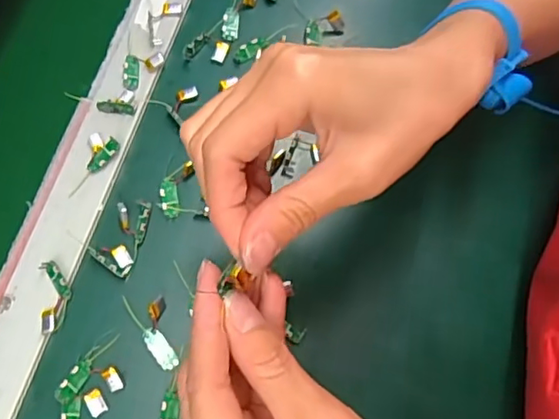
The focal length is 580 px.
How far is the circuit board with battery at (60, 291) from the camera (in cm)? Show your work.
Endpoints: (51, 259), (57, 330)
True size ≈ 4.6 cm
Apparent size = √((57 - 51)² + (330 - 259)²) = 71 px
Distance from the camera = focal length × true size / apparent size = 580 × 4.6 / 71 = 37.6 cm
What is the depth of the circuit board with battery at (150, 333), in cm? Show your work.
Endpoints: (123, 295), (173, 370)
True size ≈ 5.7 cm
Apparent size = √((173 - 123)² + (370 - 295)²) = 90 px
Distance from the camera = focal length × true size / apparent size = 580 × 5.7 / 90 = 36.7 cm
